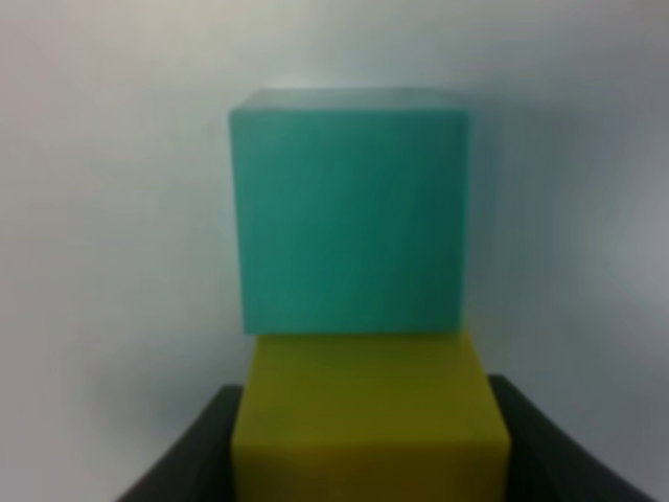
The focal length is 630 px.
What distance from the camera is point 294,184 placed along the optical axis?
0.113m

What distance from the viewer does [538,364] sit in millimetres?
163

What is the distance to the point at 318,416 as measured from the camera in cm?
11.3

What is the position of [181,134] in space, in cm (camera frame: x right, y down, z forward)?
(-3.4, -2.6, 14.1)

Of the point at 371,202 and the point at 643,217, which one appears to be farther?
the point at 643,217

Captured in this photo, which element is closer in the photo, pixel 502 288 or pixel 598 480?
pixel 598 480

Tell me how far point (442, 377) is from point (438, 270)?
2.0cm

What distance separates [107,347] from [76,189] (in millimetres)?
39

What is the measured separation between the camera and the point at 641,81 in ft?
0.465

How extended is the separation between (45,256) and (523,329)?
0.116 m

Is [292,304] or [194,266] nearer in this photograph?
[292,304]

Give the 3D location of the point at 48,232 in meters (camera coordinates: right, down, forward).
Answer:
(-0.066, -0.004, 0.146)

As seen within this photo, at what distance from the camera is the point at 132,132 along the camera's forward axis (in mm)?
140

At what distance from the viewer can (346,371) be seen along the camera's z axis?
0.122 metres

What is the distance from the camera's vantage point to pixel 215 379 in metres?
0.160

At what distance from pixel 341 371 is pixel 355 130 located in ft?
0.150

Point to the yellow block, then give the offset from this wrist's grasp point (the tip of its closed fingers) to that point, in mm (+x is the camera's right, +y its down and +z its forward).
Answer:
[368,419], offset (3, 0, -8)

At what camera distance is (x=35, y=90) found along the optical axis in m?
0.137
